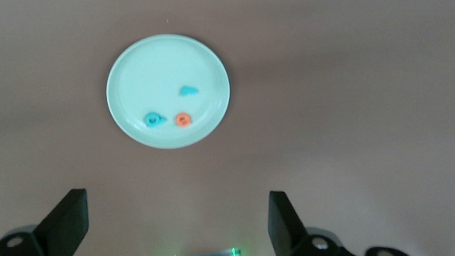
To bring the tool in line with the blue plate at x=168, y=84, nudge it left.
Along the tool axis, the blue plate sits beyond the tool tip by 35.9 cm.
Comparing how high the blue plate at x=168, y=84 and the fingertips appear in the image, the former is higher.
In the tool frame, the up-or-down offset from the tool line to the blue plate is 2.0 cm up.
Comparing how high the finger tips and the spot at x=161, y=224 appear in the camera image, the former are higher.
